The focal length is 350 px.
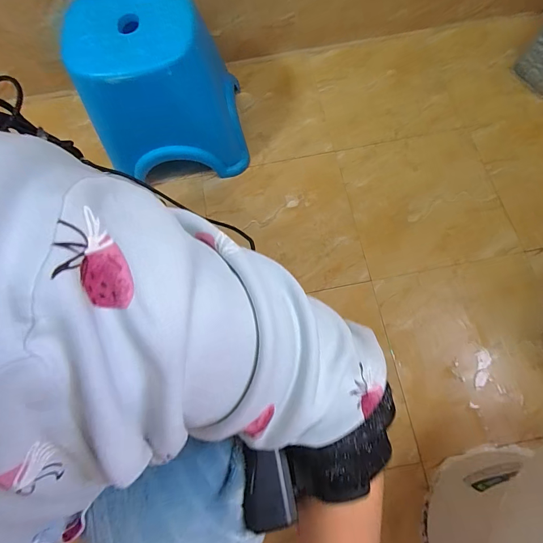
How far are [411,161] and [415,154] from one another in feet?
0.077

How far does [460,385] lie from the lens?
2.023 ft

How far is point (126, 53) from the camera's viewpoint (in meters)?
0.552

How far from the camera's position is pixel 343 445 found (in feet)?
0.780

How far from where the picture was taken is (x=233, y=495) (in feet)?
0.839

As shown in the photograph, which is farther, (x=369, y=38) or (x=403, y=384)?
(x=369, y=38)

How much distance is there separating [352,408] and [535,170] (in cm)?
76.3

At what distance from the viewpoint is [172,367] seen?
0.430 ft

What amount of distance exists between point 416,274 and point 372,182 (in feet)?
0.714

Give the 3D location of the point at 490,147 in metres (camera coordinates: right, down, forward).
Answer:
(0.484, -0.277, 0.737)

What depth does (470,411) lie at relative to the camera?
60.7cm

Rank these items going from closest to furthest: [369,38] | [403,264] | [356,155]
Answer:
[403,264] → [356,155] → [369,38]

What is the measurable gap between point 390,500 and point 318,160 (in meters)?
0.638

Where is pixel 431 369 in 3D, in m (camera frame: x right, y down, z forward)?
(0.281, 0.167, 0.626)

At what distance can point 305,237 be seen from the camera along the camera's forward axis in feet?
2.345

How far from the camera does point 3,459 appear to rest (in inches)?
4.41

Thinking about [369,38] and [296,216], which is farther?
[369,38]

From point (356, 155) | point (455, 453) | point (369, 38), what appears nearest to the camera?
point (455, 453)

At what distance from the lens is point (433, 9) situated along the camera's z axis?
0.810 metres

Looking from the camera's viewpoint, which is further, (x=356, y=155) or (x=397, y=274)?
(x=356, y=155)

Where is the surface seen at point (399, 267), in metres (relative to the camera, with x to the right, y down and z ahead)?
(0.250, -0.011, 0.680)

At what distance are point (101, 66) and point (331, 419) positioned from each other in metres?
0.597

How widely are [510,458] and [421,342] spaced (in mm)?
205
